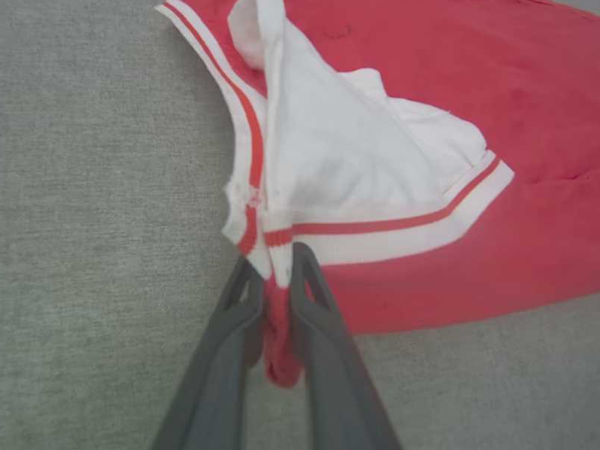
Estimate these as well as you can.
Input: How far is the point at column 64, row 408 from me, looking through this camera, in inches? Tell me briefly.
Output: From where the picture was taken, the point at column 64, row 408 is about 4.6in away.
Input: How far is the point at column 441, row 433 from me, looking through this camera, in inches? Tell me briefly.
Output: From where the picture was taken, the point at column 441, row 433 is about 5.9in away.
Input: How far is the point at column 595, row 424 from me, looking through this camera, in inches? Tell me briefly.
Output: From where the picture was taken, the point at column 595, row 424 is about 6.8in away.
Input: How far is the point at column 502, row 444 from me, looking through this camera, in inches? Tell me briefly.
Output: From where the picture was taken, the point at column 502, row 444 is about 6.1in away.
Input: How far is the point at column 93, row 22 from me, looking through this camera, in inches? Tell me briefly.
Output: From where the picture was taken, the point at column 93, row 22 is about 7.1in away.
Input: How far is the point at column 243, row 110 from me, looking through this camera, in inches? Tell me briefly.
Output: From where the picture was taken, the point at column 243, row 110 is about 5.4in away.
